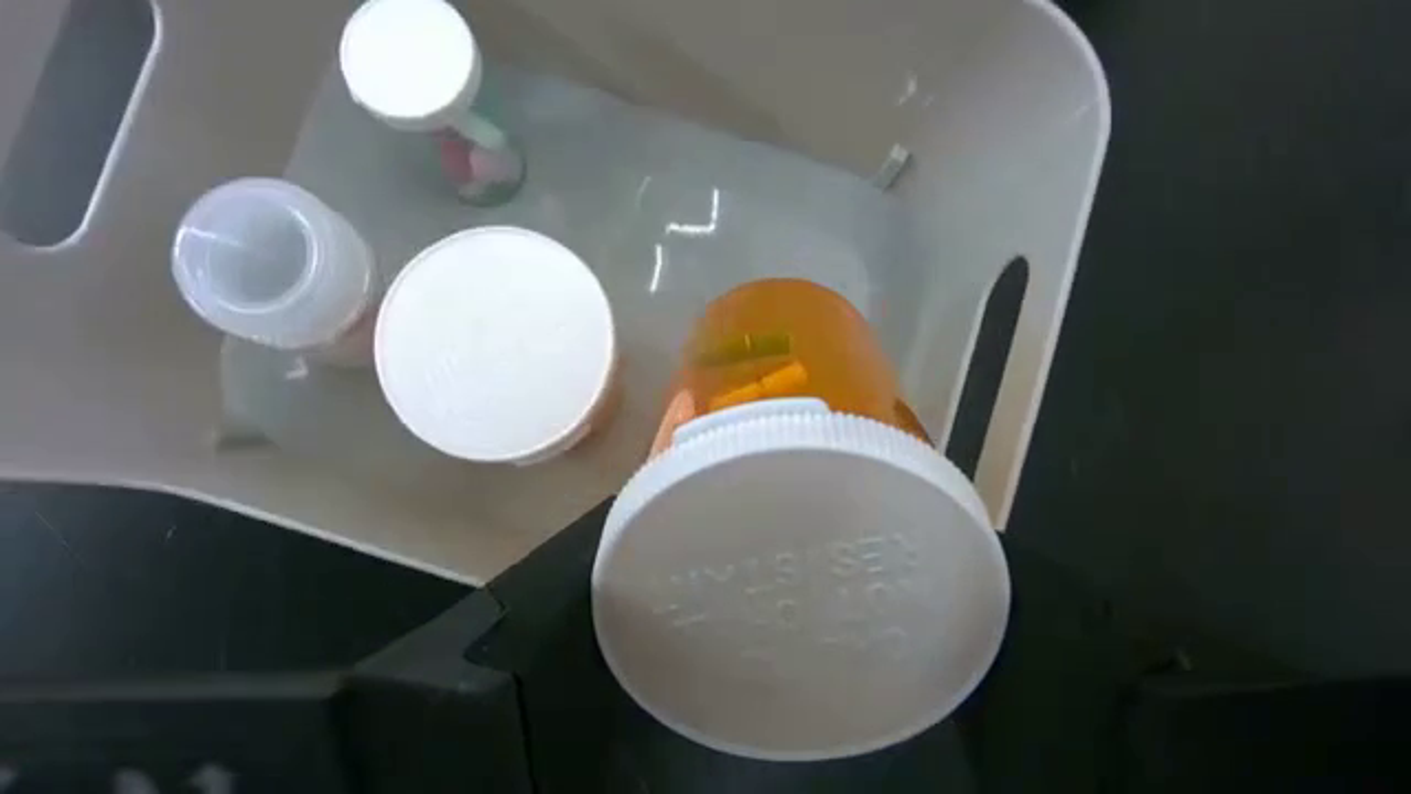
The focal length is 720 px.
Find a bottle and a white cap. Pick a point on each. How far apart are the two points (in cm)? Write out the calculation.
Bottle: pixel (272, 254), depth ≈ 14.1 cm
White cap: pixel (497, 342), depth ≈ 12.9 cm
Gap across the image ≈ 5.2 cm
Depth gap = 14.1 - 12.9 = 1.2 cm
Total distance = sqrt(gap across the image^2 + depth gap^2) = sqrt(5.2^2 + 1.2^2) = 5.3 cm
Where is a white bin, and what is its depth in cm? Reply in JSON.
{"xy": [962, 80], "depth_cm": 14.7}
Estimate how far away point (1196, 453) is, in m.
0.209
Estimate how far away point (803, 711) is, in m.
0.077
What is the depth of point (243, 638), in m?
0.196
